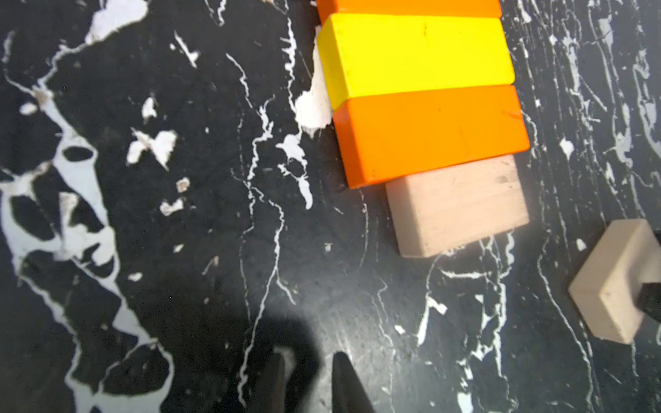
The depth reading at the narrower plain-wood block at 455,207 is 11.8 cm.
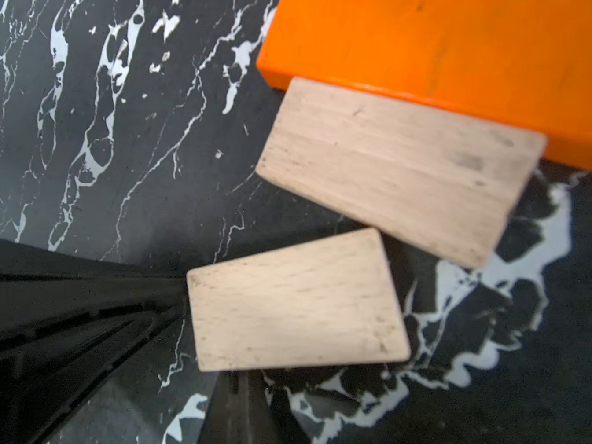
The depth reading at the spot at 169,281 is 8.8 cm.
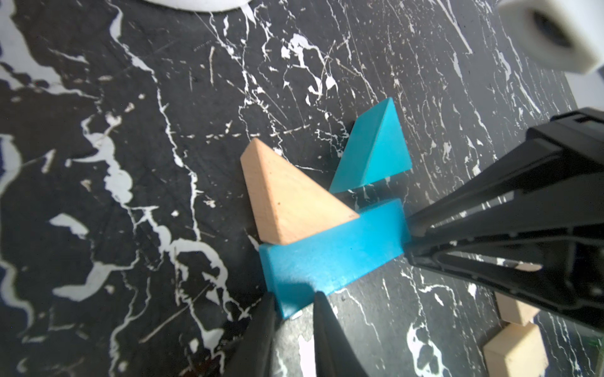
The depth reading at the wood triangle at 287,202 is 8.6 cm.
